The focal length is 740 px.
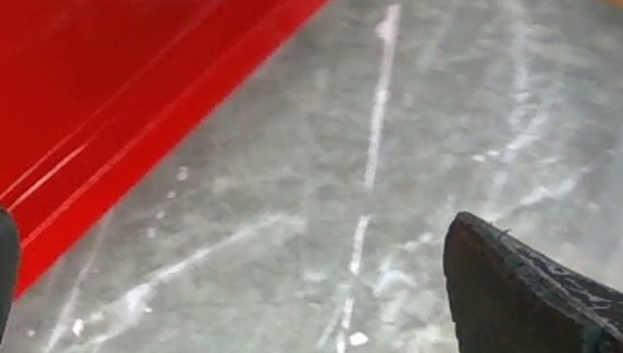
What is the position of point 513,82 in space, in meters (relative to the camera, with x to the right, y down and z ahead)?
(0.115, -0.054, 0.429)

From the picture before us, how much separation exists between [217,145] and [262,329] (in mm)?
93

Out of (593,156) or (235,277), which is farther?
(593,156)

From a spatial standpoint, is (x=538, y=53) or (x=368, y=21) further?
(x=538, y=53)

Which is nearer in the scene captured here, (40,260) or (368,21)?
(40,260)

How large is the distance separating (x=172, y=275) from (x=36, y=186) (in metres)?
0.076

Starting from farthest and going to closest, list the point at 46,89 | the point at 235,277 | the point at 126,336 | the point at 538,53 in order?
1. the point at 538,53
2. the point at 235,277
3. the point at 126,336
4. the point at 46,89

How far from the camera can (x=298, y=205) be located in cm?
36.8

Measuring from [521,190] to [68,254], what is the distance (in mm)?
257

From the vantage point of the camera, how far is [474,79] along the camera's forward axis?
1.364 feet

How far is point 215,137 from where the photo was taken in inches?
13.63

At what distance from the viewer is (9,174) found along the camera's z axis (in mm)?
299

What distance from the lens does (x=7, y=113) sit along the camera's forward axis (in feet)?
0.975

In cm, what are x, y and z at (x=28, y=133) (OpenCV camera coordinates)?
(-12.0, -1.8, 30.2)

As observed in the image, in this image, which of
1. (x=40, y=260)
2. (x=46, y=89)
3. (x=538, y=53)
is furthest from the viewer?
(x=538, y=53)

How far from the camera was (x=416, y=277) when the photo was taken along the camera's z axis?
0.403 meters

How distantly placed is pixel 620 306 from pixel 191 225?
0.262m

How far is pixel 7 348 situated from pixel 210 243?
100 millimetres

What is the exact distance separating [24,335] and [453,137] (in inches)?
9.52

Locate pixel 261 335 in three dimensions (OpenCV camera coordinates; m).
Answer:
(-0.025, 0.077, 0.362)

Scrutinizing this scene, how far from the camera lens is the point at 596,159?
0.461 m

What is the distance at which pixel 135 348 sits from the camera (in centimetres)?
33.3

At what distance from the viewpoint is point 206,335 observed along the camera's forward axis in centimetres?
34.9
